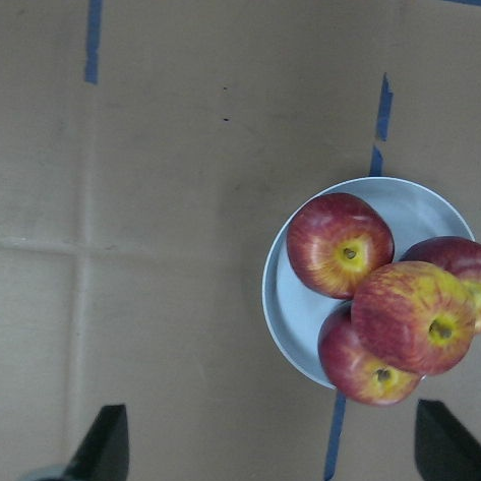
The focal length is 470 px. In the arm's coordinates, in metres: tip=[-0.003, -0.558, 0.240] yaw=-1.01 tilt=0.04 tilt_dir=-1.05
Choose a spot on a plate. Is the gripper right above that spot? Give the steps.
Plate: pixel (418, 215)
Where the gripper would land: (237, 285)
Offset right in the picture ≈ 0.150 m
Offset up in the picture ≈ 0.057 m
Picture right, in the arm's axes = (cos(yaw), sin(yaw)) = (cos(-1.01), sin(-1.01)) = (0.532, -0.847)
Picture up, in the arm's axes = (-sin(yaw), cos(yaw)) = (0.847, 0.532)
Move = offset right × picture right + offset up × picture up = 0.150 × (0.532, -0.847) + 0.057 × (0.847, 0.532) = (0.128, -0.097) m
Goal = tip + move = (-0.003, -0.558) + (0.128, -0.097) = (0.125, -0.655) m
Distance to move = √(0.128² + (-0.097)²) = 0.161 m
Lined up (within 0.02 m)? 0.161 ≥ 0.02, so no
